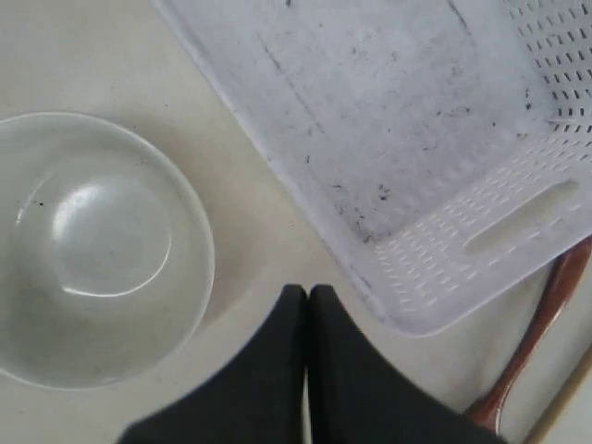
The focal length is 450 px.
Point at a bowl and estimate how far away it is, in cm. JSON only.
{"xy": [93, 249], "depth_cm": 25.6}
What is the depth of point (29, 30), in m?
0.237
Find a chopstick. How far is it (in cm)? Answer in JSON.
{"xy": [559, 411], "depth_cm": 28.2}
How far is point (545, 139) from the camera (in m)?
0.253
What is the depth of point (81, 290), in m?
0.260
